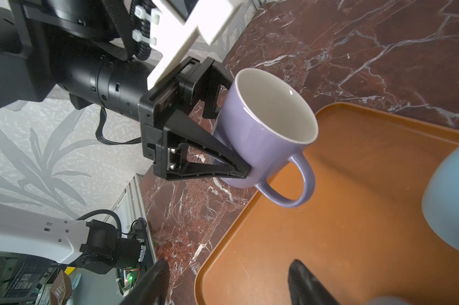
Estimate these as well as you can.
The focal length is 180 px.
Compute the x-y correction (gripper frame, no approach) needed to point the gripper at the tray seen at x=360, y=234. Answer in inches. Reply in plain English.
Go 6.2 inches right and 3.0 inches down.
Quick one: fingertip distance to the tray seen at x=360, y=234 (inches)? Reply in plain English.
The tray is 7.8 inches away.
